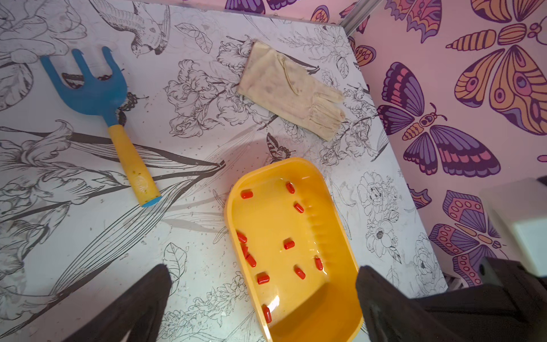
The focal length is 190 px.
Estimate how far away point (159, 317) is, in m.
0.085
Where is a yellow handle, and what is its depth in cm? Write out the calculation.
Position in the image: (137, 173)
Edges: (115, 124), (152, 203)
Size in pixels = √((152 − 115)² + (203 − 124)²) = 87 px
Physical size ≈ 10.3 cm
Distance from the camera = focal length × physical size ÷ size in pixels = 190 × 10.3 ÷ 87 = 22.5 cm
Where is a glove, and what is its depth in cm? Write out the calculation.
Position in the image: (278, 84)
Edges: (246, 65), (342, 120)
Size in pixels = √((342 − 246)² + (120 − 65)²) = 111 px
Physical size ≈ 23.9 cm
Distance from the camera = focal length × physical size ÷ size in pixels = 190 × 23.9 ÷ 111 = 40.9 cm
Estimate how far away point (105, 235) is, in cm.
22.6
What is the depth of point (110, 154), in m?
0.247
